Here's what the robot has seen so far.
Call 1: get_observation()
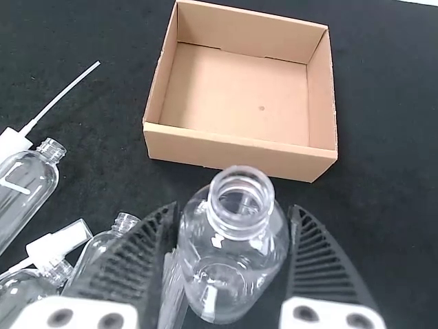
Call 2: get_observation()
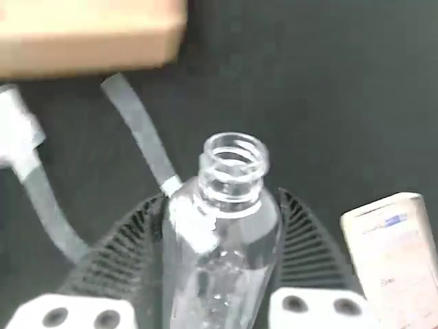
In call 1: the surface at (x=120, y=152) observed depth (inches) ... 11.0
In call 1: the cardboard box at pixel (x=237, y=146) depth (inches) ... 9.2
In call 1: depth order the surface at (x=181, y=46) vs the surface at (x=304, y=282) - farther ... surface at (x=181, y=46)
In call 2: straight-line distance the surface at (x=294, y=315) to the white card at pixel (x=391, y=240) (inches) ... 9.3
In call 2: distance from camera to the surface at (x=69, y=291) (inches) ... 3.2
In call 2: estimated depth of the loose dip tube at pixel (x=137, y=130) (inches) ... 9.3
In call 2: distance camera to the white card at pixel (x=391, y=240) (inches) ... 10.6
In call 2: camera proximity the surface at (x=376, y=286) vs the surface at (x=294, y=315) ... surface at (x=294, y=315)
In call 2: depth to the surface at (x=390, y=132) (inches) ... 11.4
